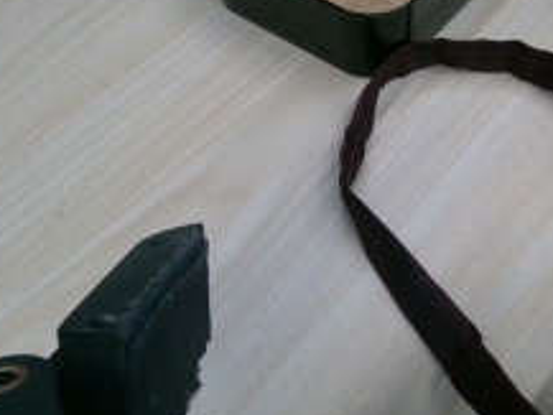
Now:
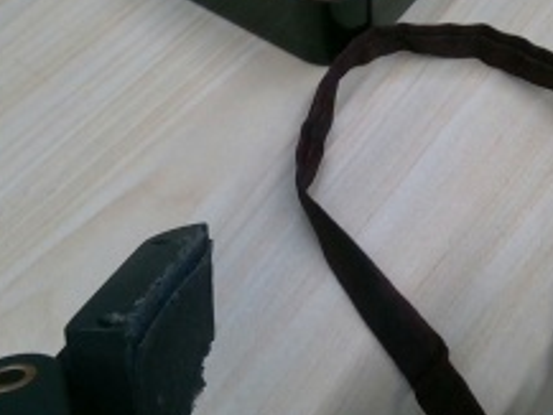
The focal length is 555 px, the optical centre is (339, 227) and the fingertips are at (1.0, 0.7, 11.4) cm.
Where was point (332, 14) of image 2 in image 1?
[374, 28]
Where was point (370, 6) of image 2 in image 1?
[410, 22]
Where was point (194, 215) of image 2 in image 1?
[243, 209]
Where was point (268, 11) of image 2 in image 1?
[314, 26]
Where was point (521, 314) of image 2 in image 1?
[550, 309]
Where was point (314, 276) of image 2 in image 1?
[354, 268]
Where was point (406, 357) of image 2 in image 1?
[441, 344]
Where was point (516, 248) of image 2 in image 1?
[545, 247]
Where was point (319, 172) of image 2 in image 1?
[360, 173]
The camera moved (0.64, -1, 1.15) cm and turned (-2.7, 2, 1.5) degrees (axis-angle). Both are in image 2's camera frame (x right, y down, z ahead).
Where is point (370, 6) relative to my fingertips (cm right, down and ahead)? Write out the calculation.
Same point in image 1: (410, 22)
Lens distortion: small
With the camera's turn undone = (410, 22) rotated by (2.7, -2, -1.5) degrees = (386, -9)
Disparity in x = 386 − 370 = 16 px
Pixels from centre = 386 − 339 = 47 px
Depth = (focal length × move right − pixels from centre × move ahead) / disparity = (555 × 0.64 − 47 × 1.15) / 16 = (355.2 − 54.05) / 16 = 301.15 / 16 = 18.8 cm
Right of the camera = (x − centre x) × depth / focal length = (370 − 339) × 18.8 / 555 = 1.1 cm
Down from the camera = (y − centre y) × depth / focal length = (6 − 227) × 18.8 / 555 = -7.5 cm
From the fingertips = (right, down, depth) − fingertips = (1.1, -7.5, 18.8) − (1.0, 0.7, 11.4) = (0.1, -8.2, 7.4) cm
Between the fingers? no
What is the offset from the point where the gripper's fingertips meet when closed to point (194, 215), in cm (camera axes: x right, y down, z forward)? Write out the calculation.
Same point in image 1: (243, 209)
Lens distortion: small
With the camera's turn undone = (243, 209) rotated by (2.7, -2, -1.5) degrees = (222, 185)
Disparity in y = 185 − 215 = -30 px
Pixels from centre = 185 − 227 = -42 px
Depth = (focal length × move down − pixels from centre × move ahead) / disparity = (555 × (-1) − (-42) × 1.15) / (-30) = (-555 − (-48.3)) / (-30) = -506.7 / (-30) = 16.9 cm
Right of the camera = (x − centre x) × depth / focal length = (194 − 339) × 16.9 / 555 = -4.4 cm
Down from the camera = (y − centre y) × depth / focal length = (215 − 227) × 16.9 / 555 = -0.4 cm
From the fingertips = (right, down, depth) − fingertips = (-4.4, -0.4, 16.9) − (1.0, 0.7, 11.4) = (-5.4, -1.1, 5.5) cm
Between the fingers? no
